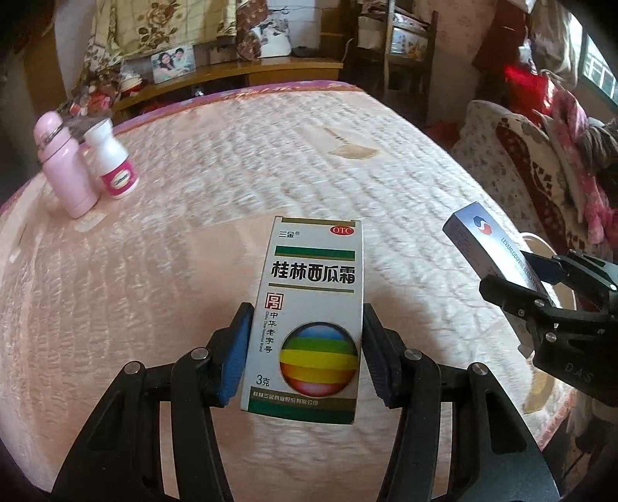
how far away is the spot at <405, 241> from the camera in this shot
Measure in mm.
213
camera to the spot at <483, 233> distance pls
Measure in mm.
124
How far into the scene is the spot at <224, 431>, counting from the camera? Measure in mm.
116
